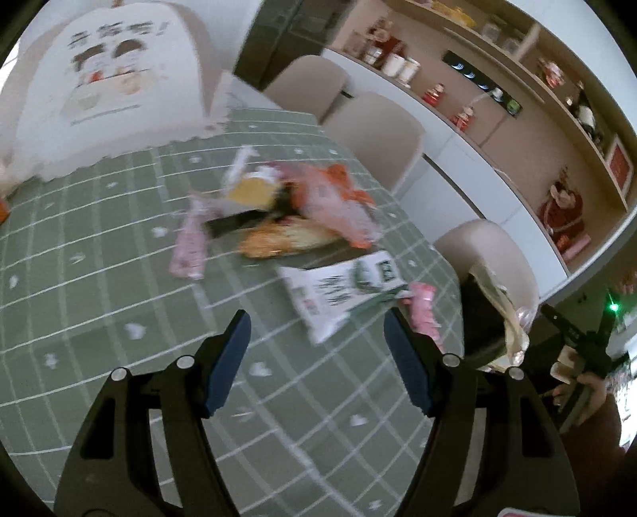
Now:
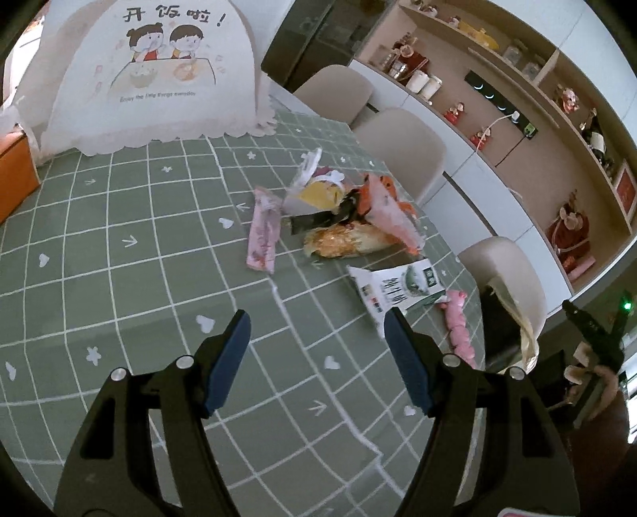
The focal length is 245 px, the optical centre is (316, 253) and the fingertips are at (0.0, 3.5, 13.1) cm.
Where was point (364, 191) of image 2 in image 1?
[302, 184]
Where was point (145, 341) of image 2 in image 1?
[89, 348]
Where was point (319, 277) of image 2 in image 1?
[251, 280]
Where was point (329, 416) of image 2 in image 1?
[256, 424]
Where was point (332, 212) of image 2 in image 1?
[260, 210]
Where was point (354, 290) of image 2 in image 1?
[286, 291]
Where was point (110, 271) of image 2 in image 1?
[62, 287]
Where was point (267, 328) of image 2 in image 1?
[190, 334]
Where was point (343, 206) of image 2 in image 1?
[274, 202]
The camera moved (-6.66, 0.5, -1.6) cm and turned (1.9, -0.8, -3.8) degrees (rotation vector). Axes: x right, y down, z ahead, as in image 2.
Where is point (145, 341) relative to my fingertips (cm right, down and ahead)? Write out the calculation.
In image 1: (89, 348)
Lens distortion: too large to triangulate
Estimated depth ≈ 13.8 cm
Right of the camera ≈ -12.5 cm
Down from the camera ≈ 6.5 cm
From the fingertips = (right, down, depth) − fingertips = (-12.5, 6.5, 13.8) − (0.0, 3.5, 13.1) = (-12.5, 3.0, 0.7) cm
Is that point where the fingertips would close? no
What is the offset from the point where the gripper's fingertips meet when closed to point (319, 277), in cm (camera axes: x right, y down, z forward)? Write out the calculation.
In image 1: (251, 280)
Lens distortion: small
Without the rotation = (251, 280) rotated by (-1.9, 0.8, 3.8) degrees = (252, 284)
Parallax in x = 252 − 319 = -67 px
Pixels from centre = 252 − 316 = -64 px
Depth = (focal length × move right − pixels from centre × move ahead) ÷ parallax = (245 × (-6.66) − (-64) × (-1.6)) ÷ (-67) = (-1631.7 − 102.4) ÷ (-67) = -1734.1 ÷ (-67) = 25.9 cm
Right of the camera = (x − centre x) × depth ÷ focal length = (319 − 316) × 25.9 ÷ 245 = 0.3 cm
Down from the camera = (y − centre y) × depth ÷ focal length = (277 − 253) × 25.9 ÷ 245 = 2.5 cm
From the fingertips = (right, down, depth) − fingertips = (0.3, 2.5, 25.9) − (0.0, 3.5, 13.1) = (0.3, -1.0, 12.8) cm
Is that point where the fingertips would close? no
